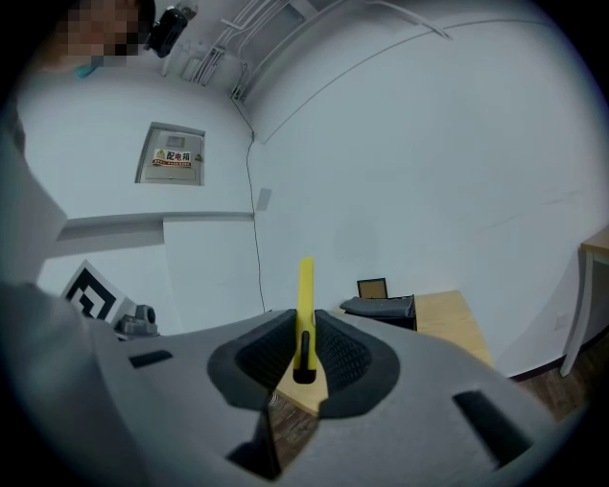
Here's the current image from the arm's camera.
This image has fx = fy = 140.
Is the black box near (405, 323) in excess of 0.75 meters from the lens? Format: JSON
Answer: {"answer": false}
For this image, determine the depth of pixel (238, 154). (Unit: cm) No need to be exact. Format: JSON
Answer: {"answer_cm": 110}
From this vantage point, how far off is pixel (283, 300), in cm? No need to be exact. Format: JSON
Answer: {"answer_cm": 113}
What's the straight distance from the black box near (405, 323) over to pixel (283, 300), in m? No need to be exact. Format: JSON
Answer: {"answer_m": 0.94}
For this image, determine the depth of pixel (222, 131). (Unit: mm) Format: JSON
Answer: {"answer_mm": 1013}
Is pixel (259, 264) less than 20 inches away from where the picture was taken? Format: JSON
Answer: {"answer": false}
